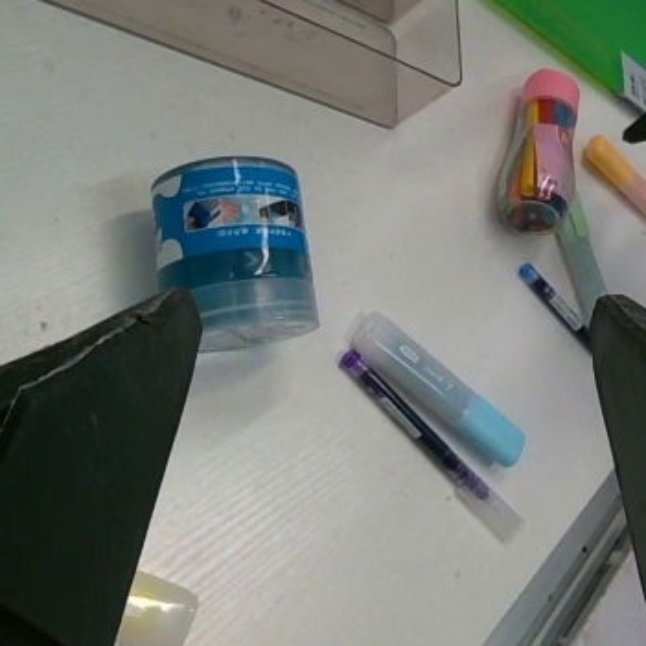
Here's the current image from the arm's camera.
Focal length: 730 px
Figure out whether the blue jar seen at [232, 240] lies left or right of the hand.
left
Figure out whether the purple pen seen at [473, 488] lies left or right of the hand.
right
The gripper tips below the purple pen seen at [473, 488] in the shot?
no
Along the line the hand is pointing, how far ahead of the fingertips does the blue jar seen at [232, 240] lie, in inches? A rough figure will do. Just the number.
4
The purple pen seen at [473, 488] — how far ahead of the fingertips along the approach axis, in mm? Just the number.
57
